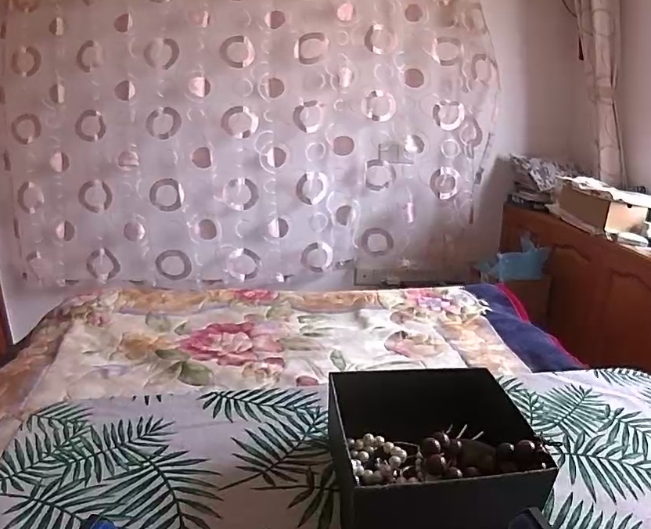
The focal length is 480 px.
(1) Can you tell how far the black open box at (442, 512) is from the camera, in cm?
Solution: 24.0 cm
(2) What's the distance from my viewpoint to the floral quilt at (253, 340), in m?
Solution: 1.221 m
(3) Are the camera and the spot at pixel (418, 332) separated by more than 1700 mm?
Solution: nope
